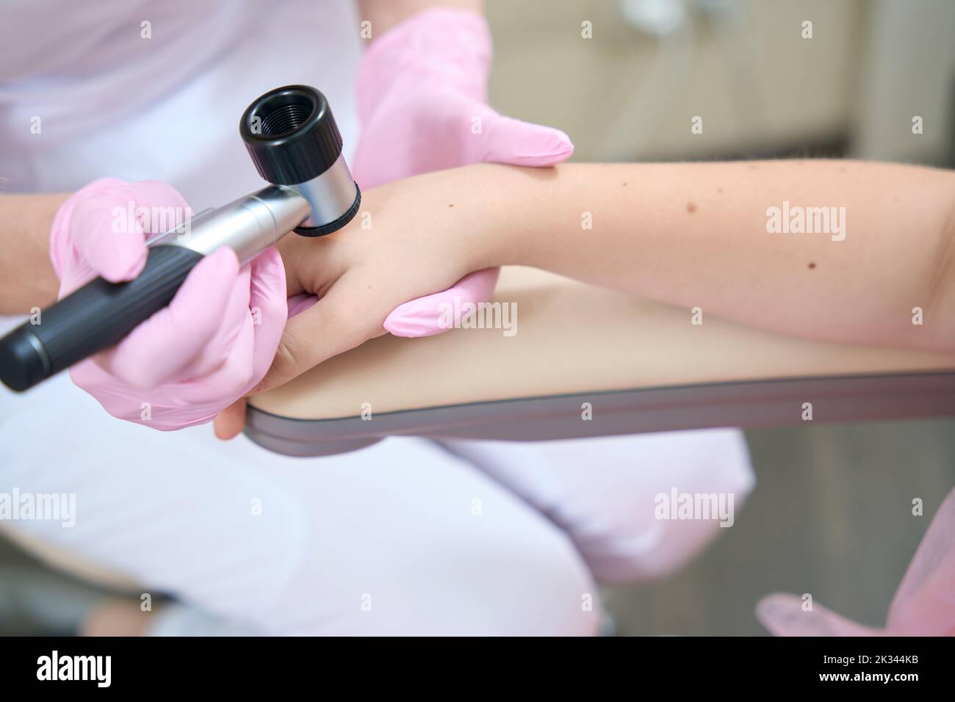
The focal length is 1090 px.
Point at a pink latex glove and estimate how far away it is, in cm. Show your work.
Position in the image: (438, 128)
Edge pixels: (435, 8), (443, 329)
Apparent size = sqrt((443 - 435)**2 + (329 - 8)**2) = 321 px
Real size ~ 16.6 cm
Depth = focal length * real size / apparent size = 1090 * 16.6 / 321 = 56.4 cm
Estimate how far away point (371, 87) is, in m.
0.61
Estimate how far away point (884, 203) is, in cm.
47.8
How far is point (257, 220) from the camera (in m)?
0.41
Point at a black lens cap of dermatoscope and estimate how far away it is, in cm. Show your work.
Position in the image: (292, 135)
Edge pixels: (264, 95), (319, 175)
Apparent size = sqrt((319 - 264)**2 + (175 - 95)**2) = 97 px
Real size ~ 3.7 cm
Depth = focal length * real size / apparent size = 1090 * 3.7 / 97 = 41.6 cm
